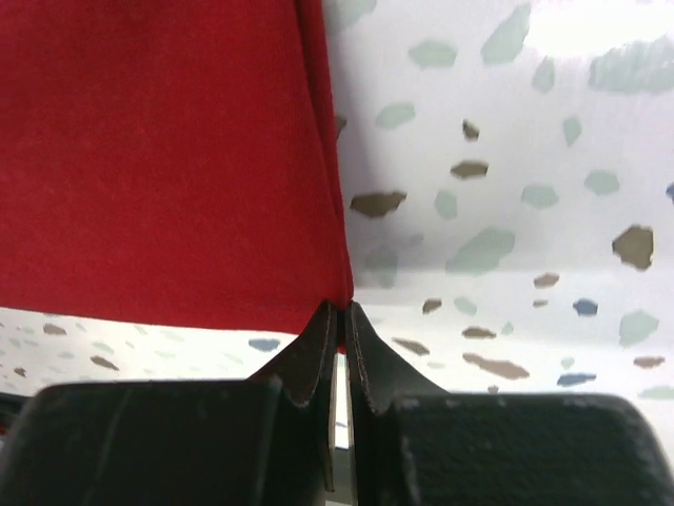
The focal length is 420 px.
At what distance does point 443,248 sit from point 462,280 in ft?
0.06

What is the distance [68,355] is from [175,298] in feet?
0.57

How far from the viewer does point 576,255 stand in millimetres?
135

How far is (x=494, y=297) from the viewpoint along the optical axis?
0.16 m

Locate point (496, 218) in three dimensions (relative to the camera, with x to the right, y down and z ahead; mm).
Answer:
(48, -13, 132)

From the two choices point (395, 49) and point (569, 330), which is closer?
point (395, 49)

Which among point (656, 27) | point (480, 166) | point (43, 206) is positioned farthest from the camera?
point (43, 206)

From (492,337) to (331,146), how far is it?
108mm

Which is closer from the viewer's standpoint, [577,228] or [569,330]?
[577,228]

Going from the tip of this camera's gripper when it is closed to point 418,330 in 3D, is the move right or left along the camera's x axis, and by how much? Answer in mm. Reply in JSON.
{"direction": "right", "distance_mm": 33}

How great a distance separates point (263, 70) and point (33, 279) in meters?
0.16

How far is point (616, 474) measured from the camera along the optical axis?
3.0cm

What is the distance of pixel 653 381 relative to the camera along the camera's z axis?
0.17m

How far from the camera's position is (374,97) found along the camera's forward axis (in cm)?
11.3

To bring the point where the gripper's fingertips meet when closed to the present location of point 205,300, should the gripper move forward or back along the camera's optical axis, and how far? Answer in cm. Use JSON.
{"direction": "forward", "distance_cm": 2.4}

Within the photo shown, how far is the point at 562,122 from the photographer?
0.351 ft

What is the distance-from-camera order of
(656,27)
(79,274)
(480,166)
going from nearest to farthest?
(656,27), (480,166), (79,274)

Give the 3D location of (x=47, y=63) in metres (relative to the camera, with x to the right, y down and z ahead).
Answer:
(-0.086, -0.057, 0.118)

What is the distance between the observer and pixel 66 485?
0.03 metres

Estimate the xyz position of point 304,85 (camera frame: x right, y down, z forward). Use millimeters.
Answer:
(-11, -46, 109)

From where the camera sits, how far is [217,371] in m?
0.25

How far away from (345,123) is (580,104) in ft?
0.20

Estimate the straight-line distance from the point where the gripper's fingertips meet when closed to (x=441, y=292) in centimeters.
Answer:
4.1

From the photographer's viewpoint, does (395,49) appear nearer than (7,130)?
Yes

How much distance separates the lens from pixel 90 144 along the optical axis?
0.13m

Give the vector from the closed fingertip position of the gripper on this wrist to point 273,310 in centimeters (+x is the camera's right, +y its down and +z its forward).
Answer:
(-2.8, 0.3, 1.8)
